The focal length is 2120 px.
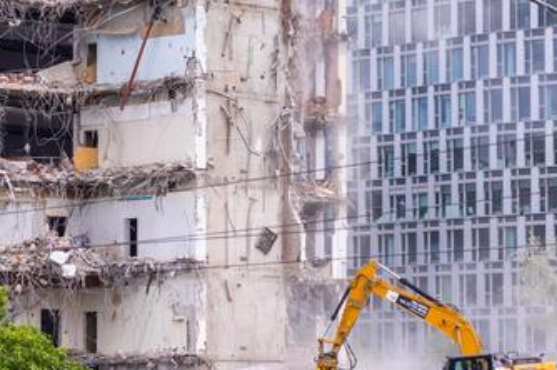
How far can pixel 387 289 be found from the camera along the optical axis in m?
79.1

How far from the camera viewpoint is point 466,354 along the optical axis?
79.1 metres

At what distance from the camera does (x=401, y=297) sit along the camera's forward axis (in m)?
79.0

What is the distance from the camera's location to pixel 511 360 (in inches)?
2947

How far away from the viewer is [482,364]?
243 feet

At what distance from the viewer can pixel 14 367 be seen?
213 ft
